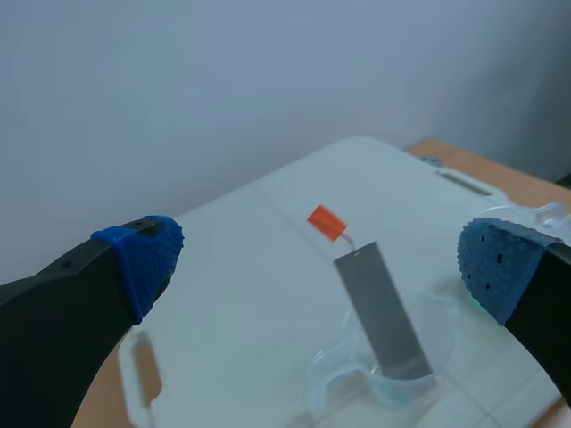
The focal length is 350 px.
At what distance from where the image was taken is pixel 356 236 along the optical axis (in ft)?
1.736

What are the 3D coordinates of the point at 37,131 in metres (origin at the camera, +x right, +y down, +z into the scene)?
(-0.429, -0.153, 0.592)

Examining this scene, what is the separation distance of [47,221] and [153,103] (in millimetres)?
306

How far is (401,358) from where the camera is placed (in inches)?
13.01

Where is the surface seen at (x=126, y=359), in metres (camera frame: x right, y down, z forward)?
(-0.206, 0.177, 0.443)

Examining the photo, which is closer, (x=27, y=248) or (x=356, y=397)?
(x=356, y=397)

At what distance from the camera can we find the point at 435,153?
1018 mm

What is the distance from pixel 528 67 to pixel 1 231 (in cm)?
147.8

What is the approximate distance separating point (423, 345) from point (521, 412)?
9.8 centimetres

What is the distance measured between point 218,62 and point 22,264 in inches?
21.80

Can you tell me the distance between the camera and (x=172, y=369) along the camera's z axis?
0.406m

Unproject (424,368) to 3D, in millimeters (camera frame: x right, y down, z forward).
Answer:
(129, 141, 331)

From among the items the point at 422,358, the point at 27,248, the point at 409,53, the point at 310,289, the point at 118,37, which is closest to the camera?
the point at 422,358

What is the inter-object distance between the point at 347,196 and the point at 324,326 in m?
0.263

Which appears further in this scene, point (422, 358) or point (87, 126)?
point (87, 126)

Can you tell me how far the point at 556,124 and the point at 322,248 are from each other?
144.1 cm

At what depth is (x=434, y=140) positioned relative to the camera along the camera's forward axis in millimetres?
1059

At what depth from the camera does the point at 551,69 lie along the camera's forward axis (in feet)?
3.873

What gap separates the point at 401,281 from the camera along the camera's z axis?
1.471 ft

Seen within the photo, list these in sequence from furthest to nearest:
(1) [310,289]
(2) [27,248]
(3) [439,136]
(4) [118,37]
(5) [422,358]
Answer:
(3) [439,136] > (2) [27,248] > (4) [118,37] > (1) [310,289] > (5) [422,358]

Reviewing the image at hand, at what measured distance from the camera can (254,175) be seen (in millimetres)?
848

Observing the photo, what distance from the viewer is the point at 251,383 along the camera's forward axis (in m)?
0.377

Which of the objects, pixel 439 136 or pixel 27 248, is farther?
pixel 439 136
